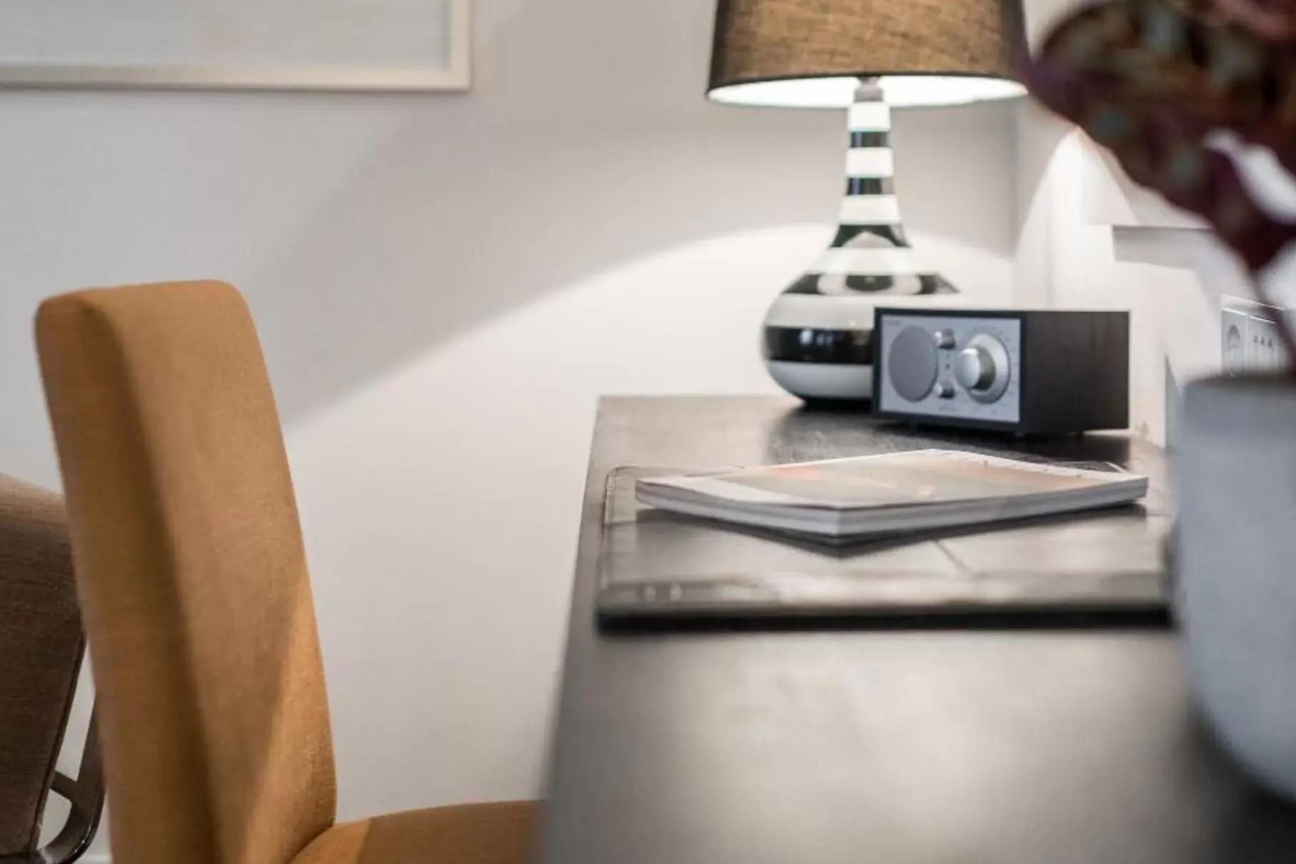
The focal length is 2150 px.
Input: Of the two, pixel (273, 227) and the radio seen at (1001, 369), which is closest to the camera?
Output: the radio seen at (1001, 369)
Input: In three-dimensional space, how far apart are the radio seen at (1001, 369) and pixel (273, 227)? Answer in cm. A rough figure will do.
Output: about 87 cm
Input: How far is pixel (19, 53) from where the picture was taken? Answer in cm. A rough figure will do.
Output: about 222 cm
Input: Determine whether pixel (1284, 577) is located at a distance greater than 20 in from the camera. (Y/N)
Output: Y
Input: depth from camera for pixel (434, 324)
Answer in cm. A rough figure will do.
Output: about 224 cm
